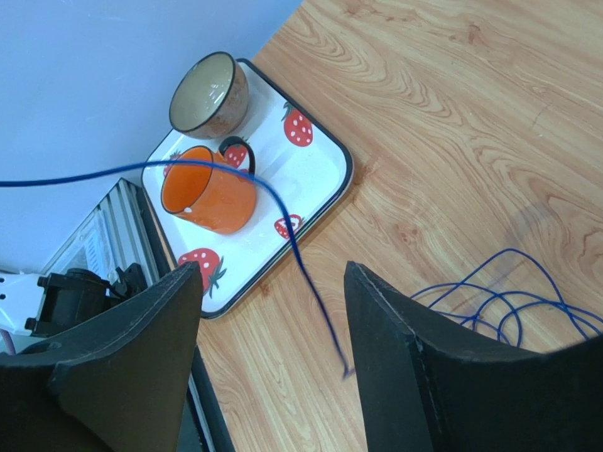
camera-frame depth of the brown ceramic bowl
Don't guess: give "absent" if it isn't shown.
60.3 centimeters
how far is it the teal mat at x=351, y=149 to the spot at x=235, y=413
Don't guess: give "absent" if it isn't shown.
absent
